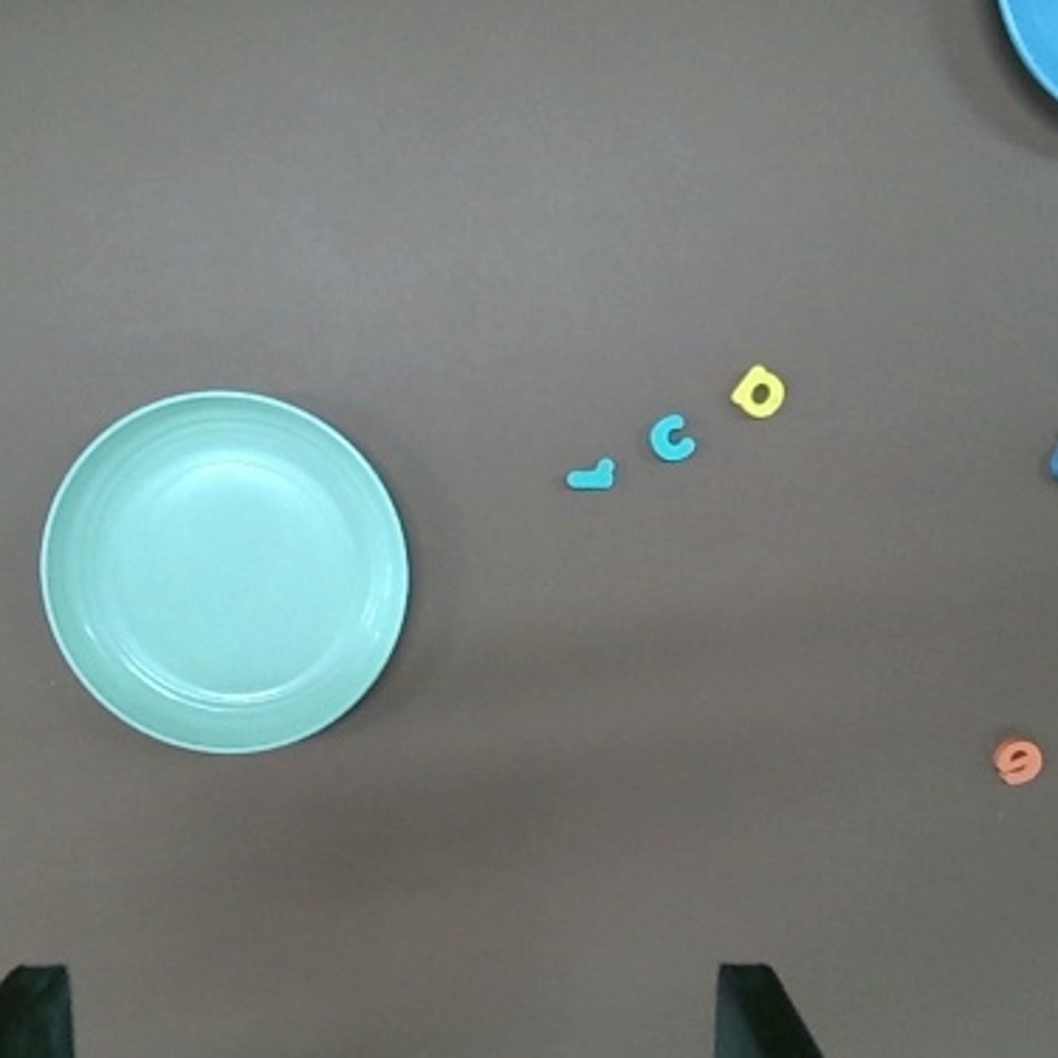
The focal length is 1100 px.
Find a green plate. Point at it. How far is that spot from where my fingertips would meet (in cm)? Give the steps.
Where the fingertips would meet: at (397, 989), depth ~ 16.4 cm
Green plate: at (221, 537), depth ~ 60.6 cm
Ahead = object depth - fingertip depth = 60.6 - 16.4 = 44.2 cm
Right of the fingertips ~ -12.5 cm
Down from the fingertips ~ -8.4 cm
Straight-line distance = sqrt(ahead**2 + right**2 + down**2) = sqrt(44.2**2 + (-12.5)**2 + (-8.4)**2) = 46.7 cm
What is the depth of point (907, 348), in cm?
60.6
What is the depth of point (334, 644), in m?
0.613
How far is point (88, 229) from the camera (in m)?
0.587
